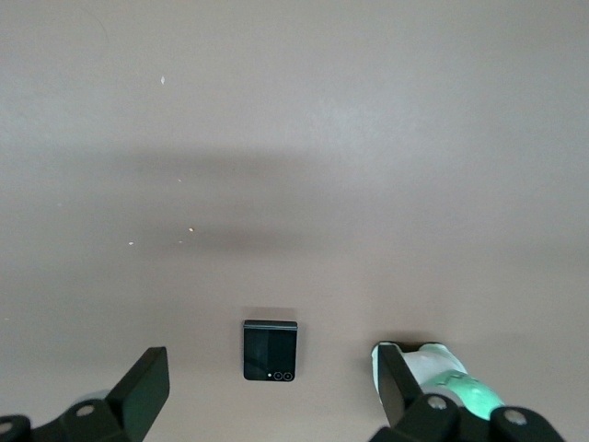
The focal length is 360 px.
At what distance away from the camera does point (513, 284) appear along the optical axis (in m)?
0.473

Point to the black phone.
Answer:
(271, 350)

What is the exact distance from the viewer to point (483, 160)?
1.438 feet

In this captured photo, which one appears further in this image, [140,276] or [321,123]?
[140,276]

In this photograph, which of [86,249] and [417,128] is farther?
[86,249]

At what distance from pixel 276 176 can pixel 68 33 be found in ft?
0.944

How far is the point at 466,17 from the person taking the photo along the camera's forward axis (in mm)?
404

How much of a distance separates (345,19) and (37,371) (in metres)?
0.614

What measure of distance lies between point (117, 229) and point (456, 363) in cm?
45.9

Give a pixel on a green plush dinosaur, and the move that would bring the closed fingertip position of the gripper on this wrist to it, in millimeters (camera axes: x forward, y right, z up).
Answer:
(445, 374), offset (202, 165, -97)

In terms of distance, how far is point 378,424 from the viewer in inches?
20.34

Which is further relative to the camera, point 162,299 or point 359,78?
point 162,299

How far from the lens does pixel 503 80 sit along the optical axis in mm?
419

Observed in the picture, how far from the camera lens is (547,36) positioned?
0.409 metres

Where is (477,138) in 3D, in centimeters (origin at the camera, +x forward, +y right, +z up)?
(43.3, 22.1, 10.3)

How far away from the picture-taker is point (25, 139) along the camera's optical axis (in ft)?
1.405

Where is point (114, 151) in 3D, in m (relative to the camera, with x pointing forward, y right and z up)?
(0.432, -0.222, 0.087)

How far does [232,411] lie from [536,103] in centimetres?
57.0

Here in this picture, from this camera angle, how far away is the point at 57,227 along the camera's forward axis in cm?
45.1
